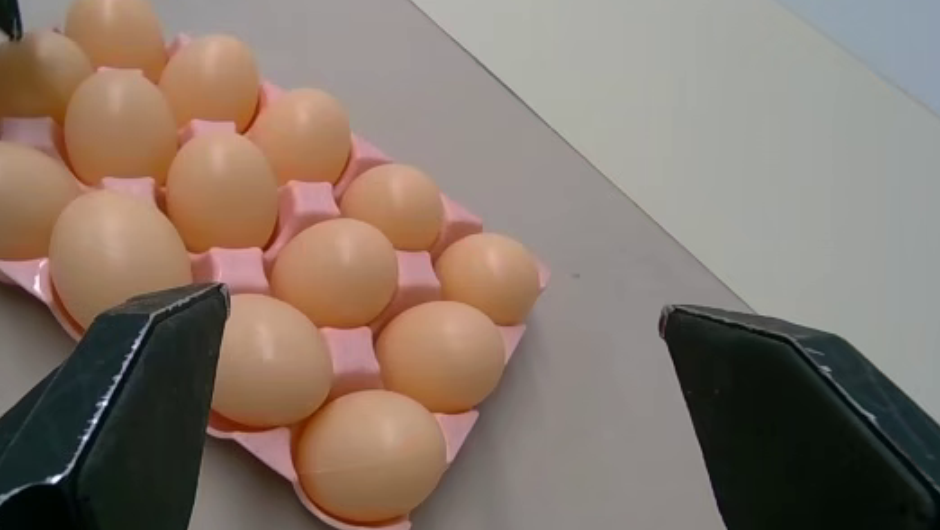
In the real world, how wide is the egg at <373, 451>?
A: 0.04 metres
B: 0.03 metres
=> A
